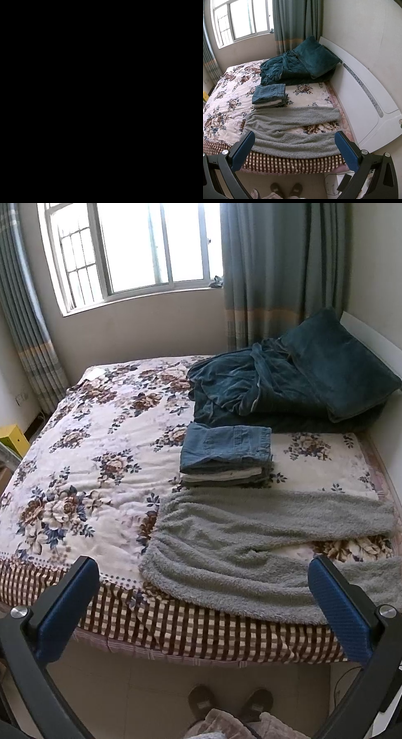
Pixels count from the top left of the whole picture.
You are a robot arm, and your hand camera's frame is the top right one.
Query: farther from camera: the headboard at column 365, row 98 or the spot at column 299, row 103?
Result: The spot at column 299, row 103, I'd say.
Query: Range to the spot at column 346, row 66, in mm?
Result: Roughly 852 mm.
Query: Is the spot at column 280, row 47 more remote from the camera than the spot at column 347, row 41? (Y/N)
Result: Y
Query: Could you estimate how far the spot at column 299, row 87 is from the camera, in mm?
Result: 1024 mm or so.
